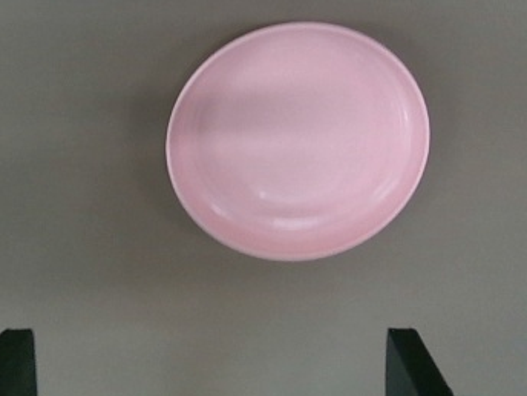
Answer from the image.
**Question:** How far away from the viewer does the plate at pixel (297, 132) sit, in inches? No need to be exact.
**Answer:** 18 in

**Question:** Could a parallel gripper set to 18 in close around the plate at pixel (297, 132)? (yes/no)
**Answer:** yes

